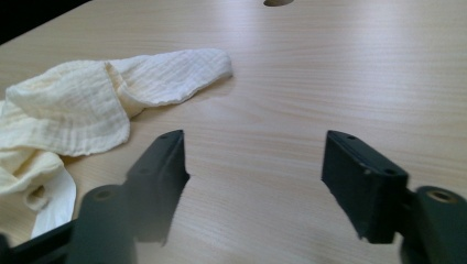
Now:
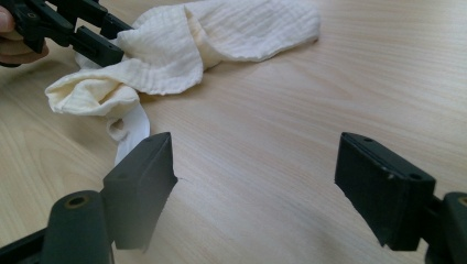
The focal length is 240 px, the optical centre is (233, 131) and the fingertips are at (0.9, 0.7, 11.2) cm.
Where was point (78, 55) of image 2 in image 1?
out of view
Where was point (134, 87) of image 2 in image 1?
[56, 151]
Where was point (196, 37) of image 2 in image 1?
[117, 89]
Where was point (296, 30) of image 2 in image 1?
[209, 70]
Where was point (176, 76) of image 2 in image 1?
[102, 135]
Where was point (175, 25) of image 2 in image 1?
[99, 87]
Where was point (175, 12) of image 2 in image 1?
[98, 71]
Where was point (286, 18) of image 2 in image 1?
[200, 62]
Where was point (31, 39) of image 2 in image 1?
out of view
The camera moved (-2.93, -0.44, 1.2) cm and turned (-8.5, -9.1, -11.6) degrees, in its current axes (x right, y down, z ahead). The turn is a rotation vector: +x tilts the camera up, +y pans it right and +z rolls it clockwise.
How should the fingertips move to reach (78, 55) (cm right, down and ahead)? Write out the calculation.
Same point in image 1: out of view, so can't triangulate
Depth ≈ 26.8 cm
Right of the camera = (x - centre x) · depth / focal length = (78 - 233) · 26.8 / 240 = -17.3 cm
Down from the camera = (y - centre y) · depth / focal length = (55 - 131) · 26.8 / 240 = -8.5 cm
From the fingertips = (right, down, depth) - fingertips = (-17.3, -8.5, 26.8) - (0.9, 0.7, 11.2) = (-18.2, -9.2, 15.6) cm
Would closing now pinch that exact spot? no
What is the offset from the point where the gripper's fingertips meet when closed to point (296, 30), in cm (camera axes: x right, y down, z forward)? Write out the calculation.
Same point in image 1: (209, 70)
Lens distortion: small
With the camera's turn undone = (209, 70) rotated by (8.5, 9.1, 11.6) degrees = (264, 31)
Shift in x = 264 - 296 = -32 px
Pixels from centre = 264 - 233 = 31 px
Depth = (focal length · move right - pixels from centre · move ahead) / shift = (240 · (-2.93) - 31 · 1.2) / (-32) = (-703.2 - 37.2) / (-32) = -740.4 / (-32) = 23.1 cm
Right of the camera ≈ 6.2 cm
Down from the camera ≈ -9.8 cm
From the fingertips = (right, down, depth) - fingertips = (6.2, -9.8, 23.1) - (0.9, 0.7, 11.2) = (5.3, -10.5, 11.9) cm
Would closing now pinch that exact spot? no
